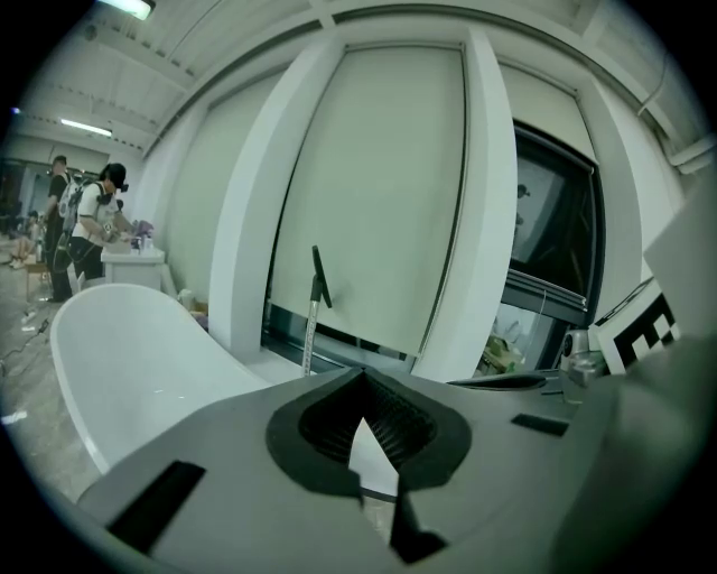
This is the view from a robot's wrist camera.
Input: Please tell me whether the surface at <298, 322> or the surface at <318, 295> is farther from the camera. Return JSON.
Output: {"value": "surface at <298, 322>"}
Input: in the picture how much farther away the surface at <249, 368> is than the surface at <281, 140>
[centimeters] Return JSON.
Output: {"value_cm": 10.3}
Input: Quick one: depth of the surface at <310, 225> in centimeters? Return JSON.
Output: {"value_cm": 73.8}
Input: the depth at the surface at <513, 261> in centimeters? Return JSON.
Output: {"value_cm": 58.5}
